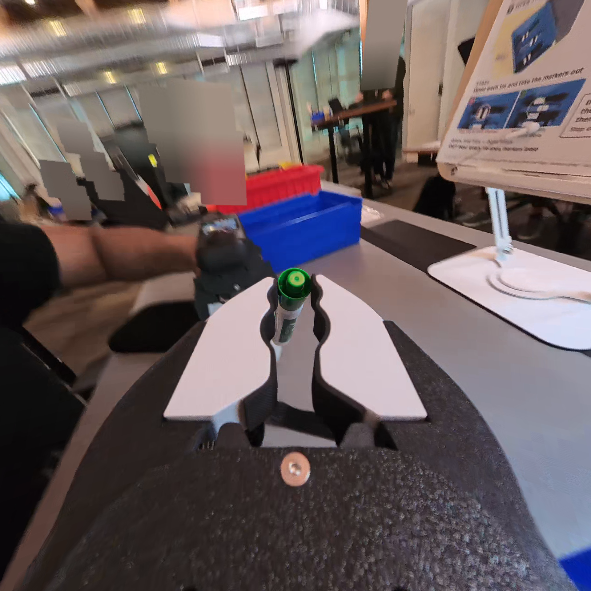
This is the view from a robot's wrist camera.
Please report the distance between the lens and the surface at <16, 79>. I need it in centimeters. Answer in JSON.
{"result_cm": 387}
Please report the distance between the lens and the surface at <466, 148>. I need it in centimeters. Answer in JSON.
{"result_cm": 34}
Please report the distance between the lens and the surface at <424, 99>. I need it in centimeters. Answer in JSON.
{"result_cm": 462}
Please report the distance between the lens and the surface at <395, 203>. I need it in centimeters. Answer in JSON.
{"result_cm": 330}
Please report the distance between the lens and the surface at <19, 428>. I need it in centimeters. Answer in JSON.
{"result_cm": 26}
